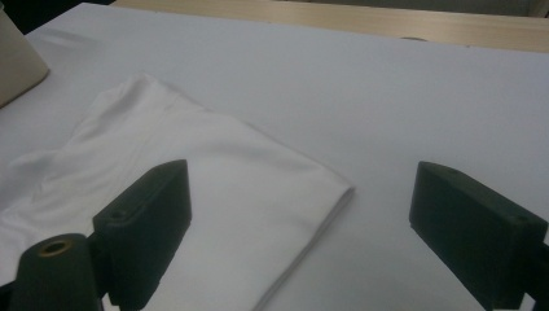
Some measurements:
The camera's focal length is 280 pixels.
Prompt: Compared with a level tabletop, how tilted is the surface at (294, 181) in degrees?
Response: 0

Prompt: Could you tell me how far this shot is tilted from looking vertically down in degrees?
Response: 40

